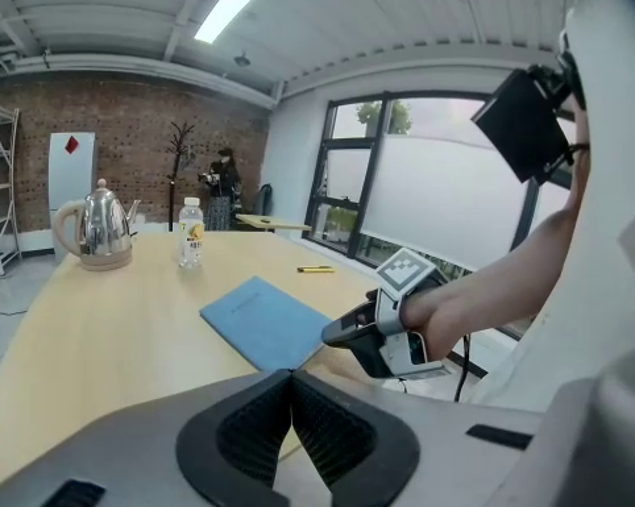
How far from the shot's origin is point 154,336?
231 mm

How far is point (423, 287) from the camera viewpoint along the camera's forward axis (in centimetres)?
22.4

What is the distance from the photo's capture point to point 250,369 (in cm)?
24.1

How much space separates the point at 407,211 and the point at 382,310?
2297 mm

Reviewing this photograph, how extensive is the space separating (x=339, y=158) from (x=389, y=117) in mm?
900

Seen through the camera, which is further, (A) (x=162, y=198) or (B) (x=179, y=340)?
(A) (x=162, y=198)

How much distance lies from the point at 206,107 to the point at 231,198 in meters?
1.61

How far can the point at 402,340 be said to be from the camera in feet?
0.66

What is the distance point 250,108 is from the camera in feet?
9.86

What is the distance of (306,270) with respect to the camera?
69.3 centimetres

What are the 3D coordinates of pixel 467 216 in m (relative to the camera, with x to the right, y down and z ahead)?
(1.506, -0.394, 1.819)

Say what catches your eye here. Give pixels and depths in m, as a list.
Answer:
- notebook (264, 315): 0.333 m

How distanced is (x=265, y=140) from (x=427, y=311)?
4.02m

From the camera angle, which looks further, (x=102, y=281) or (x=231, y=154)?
(x=231, y=154)

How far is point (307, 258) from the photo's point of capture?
2.798 feet

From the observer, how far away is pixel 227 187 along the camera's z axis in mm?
2557

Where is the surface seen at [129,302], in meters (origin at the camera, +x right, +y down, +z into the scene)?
(-0.365, 0.089, 0.279)

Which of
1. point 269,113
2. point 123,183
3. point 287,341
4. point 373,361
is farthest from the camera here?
point 269,113
